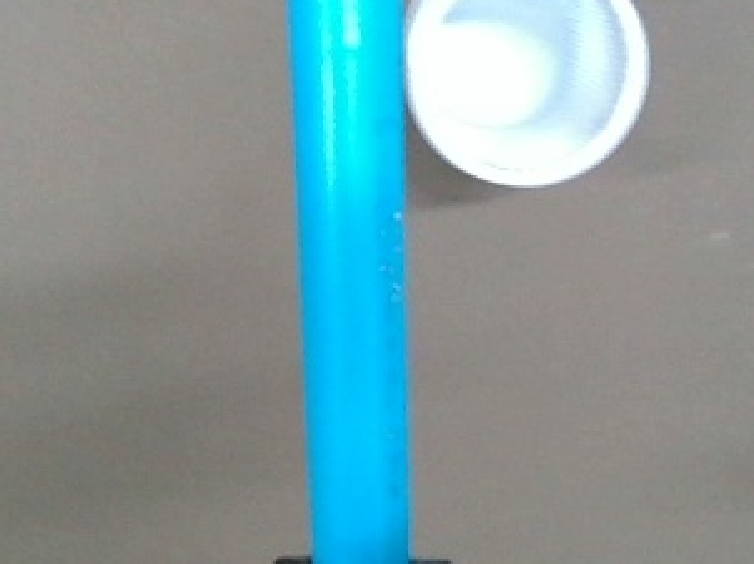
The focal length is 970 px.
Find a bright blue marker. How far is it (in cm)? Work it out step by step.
Position in the image: (344, 3)
Edge pixels: (302, 280), (405, 278)
Apparent size = sqrt((405 - 302)^2 + (280 - 278)^2) = 103 px
True size ≈ 1.4 cm
Distance = focal length * true size / apparent size = 970 * 1.4 / 103 = 13.2 cm
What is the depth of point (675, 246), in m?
0.50
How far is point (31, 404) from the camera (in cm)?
51.5
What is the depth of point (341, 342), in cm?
13.5
